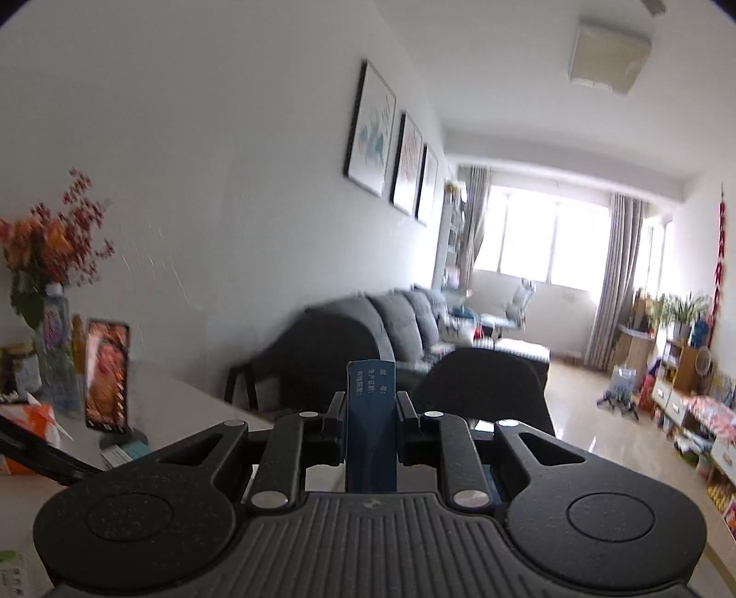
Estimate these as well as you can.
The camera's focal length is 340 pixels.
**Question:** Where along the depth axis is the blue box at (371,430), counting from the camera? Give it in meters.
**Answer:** Close to 0.118 meters.

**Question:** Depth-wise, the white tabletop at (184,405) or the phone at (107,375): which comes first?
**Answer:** The phone, I think.

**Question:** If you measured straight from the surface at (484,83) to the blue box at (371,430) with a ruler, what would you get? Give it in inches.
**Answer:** Around 121.1 inches, point to point.

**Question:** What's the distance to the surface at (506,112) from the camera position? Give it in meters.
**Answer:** It's about 2.691 meters away.

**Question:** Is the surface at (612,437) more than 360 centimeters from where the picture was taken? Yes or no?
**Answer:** No

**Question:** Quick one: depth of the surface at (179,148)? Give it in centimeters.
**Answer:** Maybe 74.8 centimeters.

